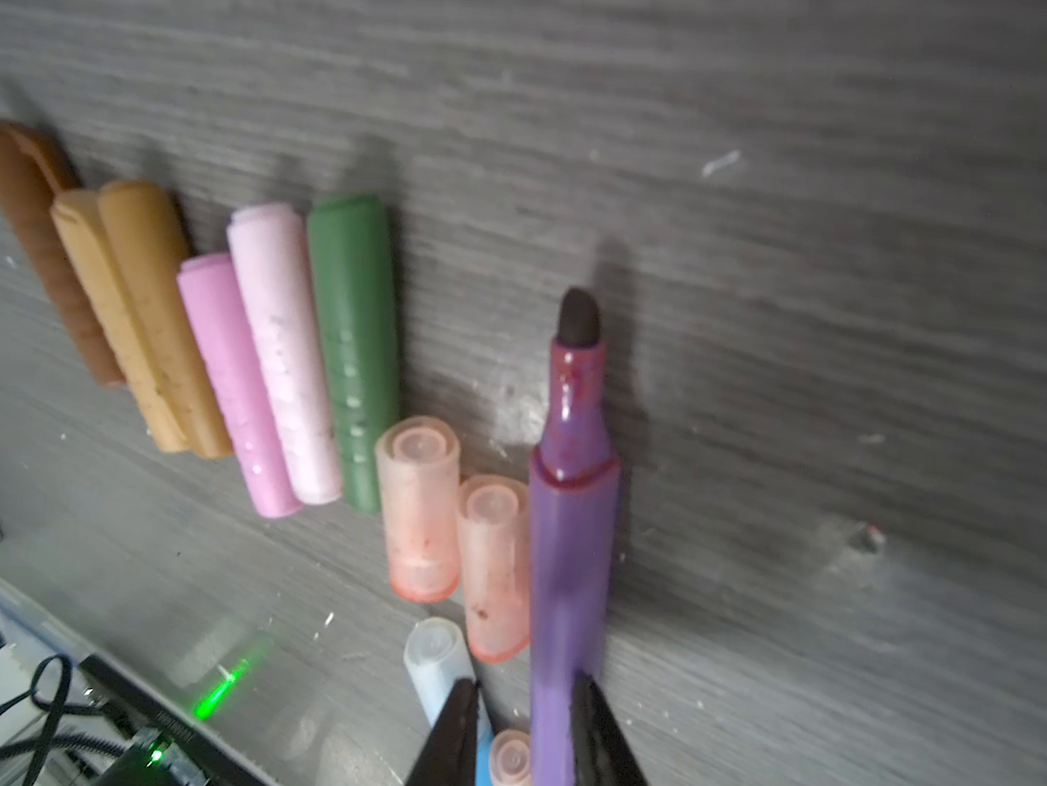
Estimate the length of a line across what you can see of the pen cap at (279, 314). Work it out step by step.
True span ≈ 5.8 cm
Edge pixels: (261, 205), (311, 505)
Span in pixels = √((311 - 261)² + (505 - 205)²) = 304 px
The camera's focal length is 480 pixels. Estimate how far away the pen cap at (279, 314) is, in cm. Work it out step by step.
Depth = focal length × true span / span in pixels = 480 × 5.8 / 304 = 9.2 cm
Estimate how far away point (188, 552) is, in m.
0.189
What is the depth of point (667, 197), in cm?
6.2
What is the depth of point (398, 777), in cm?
20.3
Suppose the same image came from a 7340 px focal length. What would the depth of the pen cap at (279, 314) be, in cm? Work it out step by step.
Depth = focal length × true span / span in pixels = 7340 × 5.8 / 304 = 140.0 cm
